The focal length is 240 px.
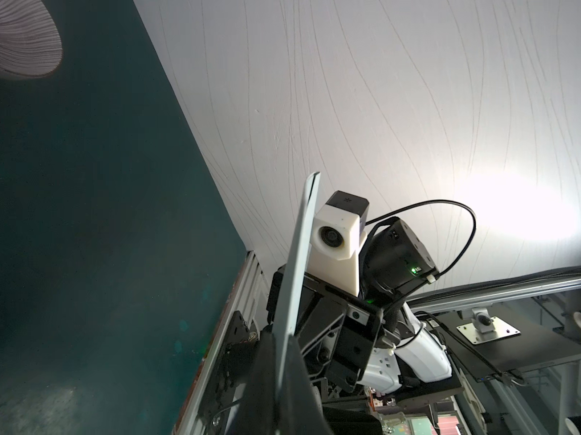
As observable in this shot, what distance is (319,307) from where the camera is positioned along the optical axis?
21.4 centimetres

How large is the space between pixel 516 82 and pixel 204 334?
77.1cm

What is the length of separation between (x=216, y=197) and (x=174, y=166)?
14.9 cm

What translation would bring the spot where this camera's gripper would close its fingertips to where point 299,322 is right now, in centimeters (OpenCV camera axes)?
(1.1, 3.4, 11.1)

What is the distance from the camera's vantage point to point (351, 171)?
612 millimetres

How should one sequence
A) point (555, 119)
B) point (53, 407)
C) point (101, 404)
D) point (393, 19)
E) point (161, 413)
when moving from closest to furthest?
point (53, 407) < point (101, 404) < point (161, 413) < point (393, 19) < point (555, 119)

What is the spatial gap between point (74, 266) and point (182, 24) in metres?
0.52

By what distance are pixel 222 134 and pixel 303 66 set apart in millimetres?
242

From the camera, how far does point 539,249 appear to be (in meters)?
0.65

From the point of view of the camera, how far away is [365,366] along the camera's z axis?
213 millimetres

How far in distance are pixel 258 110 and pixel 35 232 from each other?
0.47 metres

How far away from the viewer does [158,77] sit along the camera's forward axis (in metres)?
0.48

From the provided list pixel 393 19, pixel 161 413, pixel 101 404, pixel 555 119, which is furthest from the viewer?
pixel 555 119

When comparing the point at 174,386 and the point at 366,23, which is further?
the point at 366,23

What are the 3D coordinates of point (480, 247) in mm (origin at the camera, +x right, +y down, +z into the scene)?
(495, 71, 662)

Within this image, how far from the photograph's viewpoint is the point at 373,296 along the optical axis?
28.3 centimetres

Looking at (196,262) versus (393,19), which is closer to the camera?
(196,262)

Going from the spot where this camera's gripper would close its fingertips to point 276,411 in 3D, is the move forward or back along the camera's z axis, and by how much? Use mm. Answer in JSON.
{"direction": "back", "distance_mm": 28}

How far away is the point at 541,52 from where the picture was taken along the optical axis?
49.8cm

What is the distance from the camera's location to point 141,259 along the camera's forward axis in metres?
0.33

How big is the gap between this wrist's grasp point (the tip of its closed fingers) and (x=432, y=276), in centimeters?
22.0

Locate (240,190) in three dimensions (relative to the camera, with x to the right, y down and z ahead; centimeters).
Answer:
(-13.7, -6.9, 65.3)

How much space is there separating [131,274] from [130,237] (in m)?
0.05

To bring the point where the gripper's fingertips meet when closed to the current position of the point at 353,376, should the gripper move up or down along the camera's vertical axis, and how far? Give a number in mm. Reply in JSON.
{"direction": "down", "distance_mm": 76}

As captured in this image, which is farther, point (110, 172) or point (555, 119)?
point (555, 119)

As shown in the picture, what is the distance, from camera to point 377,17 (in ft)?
1.62

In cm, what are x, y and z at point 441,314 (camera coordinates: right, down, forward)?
(42.8, 25.7, 72.4)
